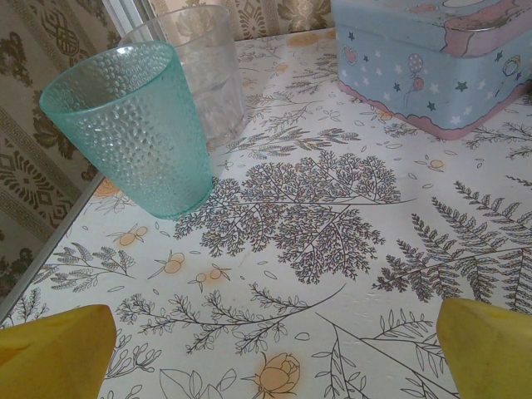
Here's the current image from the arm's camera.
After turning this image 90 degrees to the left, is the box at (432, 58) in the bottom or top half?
Top
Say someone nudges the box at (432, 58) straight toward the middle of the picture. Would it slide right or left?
Left
